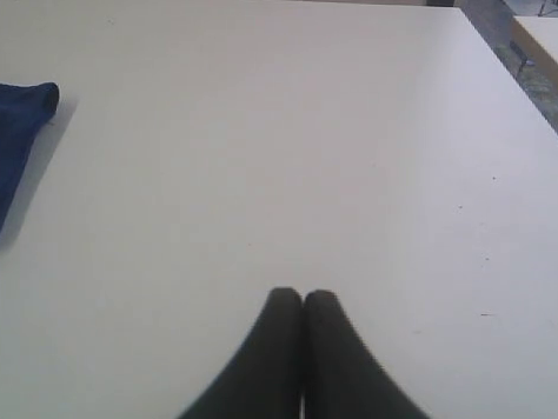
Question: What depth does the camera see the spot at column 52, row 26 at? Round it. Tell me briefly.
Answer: Depth: 23 in.

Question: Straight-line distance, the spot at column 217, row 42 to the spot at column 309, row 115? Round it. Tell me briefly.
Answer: About 6 in, straight-line.

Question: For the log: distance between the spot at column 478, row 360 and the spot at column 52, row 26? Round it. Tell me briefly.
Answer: approx 20 in

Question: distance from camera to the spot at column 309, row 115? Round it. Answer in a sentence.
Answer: The depth is 19 in.

